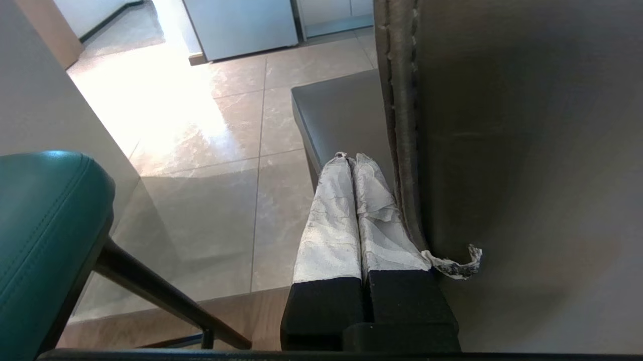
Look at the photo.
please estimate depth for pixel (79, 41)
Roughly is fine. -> Approximately 2.9 metres
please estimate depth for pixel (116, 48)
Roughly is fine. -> Approximately 2.8 metres
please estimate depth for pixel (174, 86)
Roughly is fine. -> Approximately 2.0 metres
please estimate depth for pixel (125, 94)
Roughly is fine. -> Approximately 2.1 metres
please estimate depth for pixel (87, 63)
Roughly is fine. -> Approximately 2.7 metres
